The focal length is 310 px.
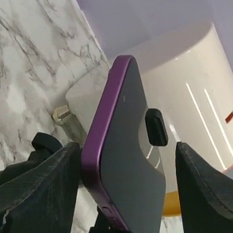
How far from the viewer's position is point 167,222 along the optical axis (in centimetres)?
70.3

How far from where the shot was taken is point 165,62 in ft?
1.16

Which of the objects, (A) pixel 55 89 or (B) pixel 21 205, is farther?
(A) pixel 55 89

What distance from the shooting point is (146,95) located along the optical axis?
0.36 metres

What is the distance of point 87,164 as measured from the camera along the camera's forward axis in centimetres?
11.9

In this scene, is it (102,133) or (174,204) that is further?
(174,204)

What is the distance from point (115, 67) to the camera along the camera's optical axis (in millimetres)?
147

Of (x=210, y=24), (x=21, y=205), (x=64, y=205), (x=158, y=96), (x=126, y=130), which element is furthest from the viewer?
(x=210, y=24)

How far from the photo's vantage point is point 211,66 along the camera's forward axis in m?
0.38

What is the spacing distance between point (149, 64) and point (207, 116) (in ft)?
0.32

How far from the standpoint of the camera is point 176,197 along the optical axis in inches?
16.82

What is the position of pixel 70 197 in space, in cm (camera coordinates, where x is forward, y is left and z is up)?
(12.7, 1.8, -3.2)

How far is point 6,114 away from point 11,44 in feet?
0.34

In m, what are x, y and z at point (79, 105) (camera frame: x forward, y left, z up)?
(0.429, 0.049, 0.015)

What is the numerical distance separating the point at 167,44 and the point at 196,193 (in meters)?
0.38

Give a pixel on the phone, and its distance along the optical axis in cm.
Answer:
[124, 154], 14.8 cm

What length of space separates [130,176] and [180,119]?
228mm

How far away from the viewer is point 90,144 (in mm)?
122
